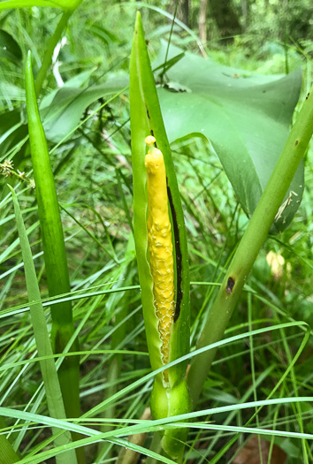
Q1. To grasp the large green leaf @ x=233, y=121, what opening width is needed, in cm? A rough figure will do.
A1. 10 cm.

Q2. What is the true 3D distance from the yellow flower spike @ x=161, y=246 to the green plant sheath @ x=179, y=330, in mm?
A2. 36 mm.

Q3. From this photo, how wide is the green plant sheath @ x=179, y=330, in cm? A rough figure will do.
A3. 2 cm.

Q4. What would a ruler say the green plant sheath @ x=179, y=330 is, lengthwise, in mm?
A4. 170 mm.

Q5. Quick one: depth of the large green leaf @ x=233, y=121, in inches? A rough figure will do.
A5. 11 in.

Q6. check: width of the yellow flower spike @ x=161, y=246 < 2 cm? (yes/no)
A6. Yes.

